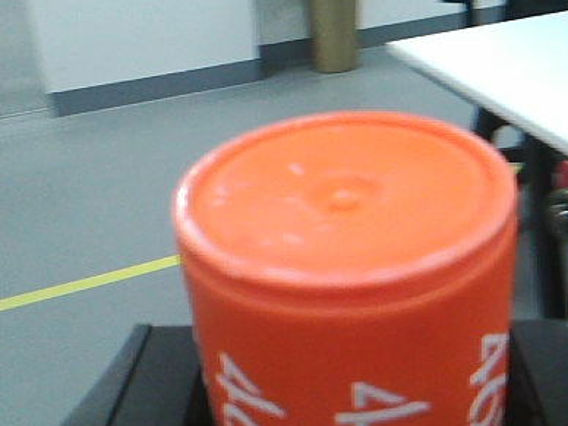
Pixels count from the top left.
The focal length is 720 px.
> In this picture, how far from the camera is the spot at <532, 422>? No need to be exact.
9 centimeters
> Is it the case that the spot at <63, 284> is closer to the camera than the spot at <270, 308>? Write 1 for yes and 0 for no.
0
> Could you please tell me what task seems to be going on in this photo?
A gripper seems to be holding or grasping an orange cylindrical object with white markings.
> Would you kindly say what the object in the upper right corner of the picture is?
It is a table with a white top and dark legs.
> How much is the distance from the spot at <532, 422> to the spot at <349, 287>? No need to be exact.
3 centimeters
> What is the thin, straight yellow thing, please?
A line on the floor
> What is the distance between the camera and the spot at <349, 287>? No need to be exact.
8 centimeters
